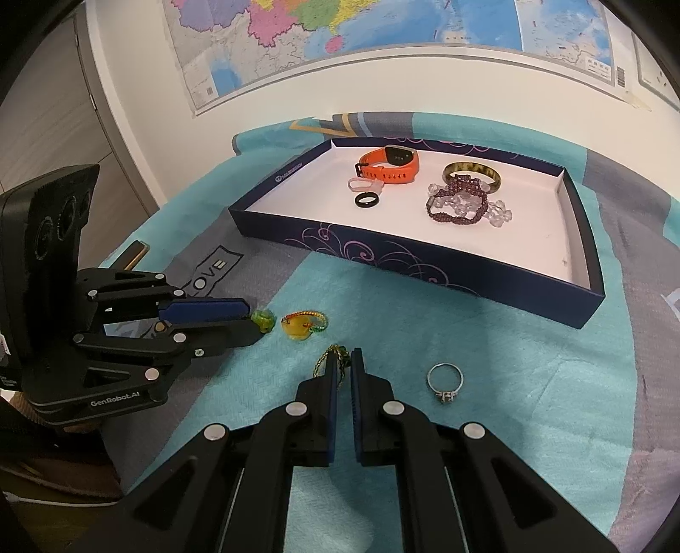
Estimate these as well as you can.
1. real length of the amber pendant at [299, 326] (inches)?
approximately 1.1 inches
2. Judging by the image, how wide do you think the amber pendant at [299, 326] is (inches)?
approximately 0.6 inches
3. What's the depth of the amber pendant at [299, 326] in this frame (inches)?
approximately 5.8 inches
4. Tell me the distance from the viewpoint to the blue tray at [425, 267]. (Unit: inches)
approximately 5.9 inches
